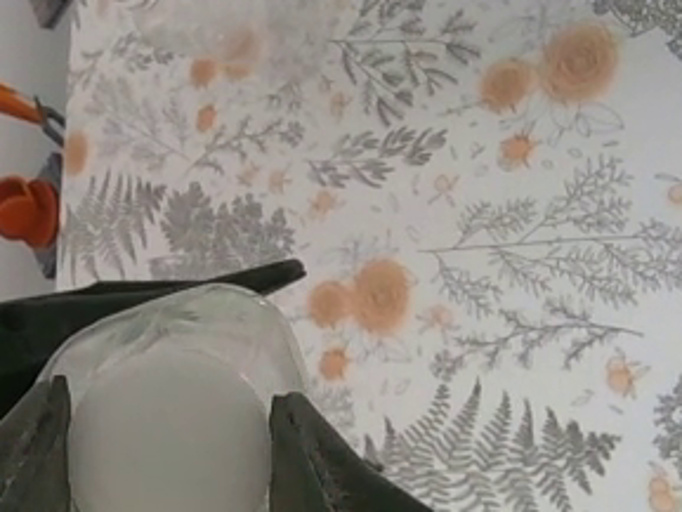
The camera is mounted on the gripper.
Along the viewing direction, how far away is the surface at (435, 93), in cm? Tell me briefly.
From the lens, the surface at (435, 93) is about 56.8 cm away.
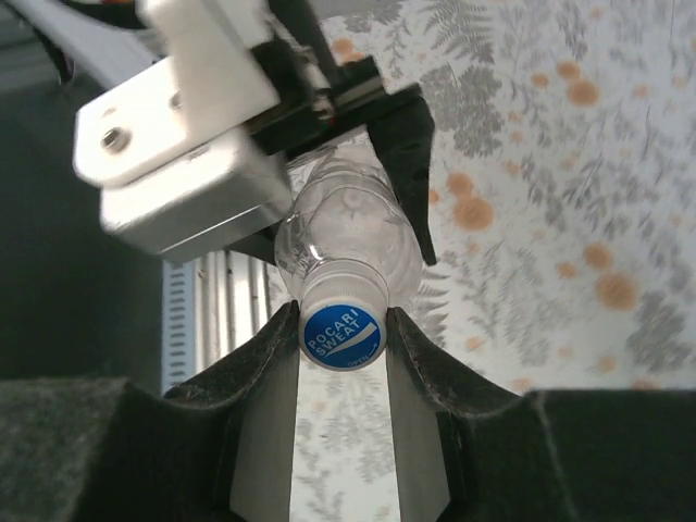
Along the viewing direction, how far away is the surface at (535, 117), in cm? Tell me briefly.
From the lens, the surface at (535, 117) is about 54.1 cm away.
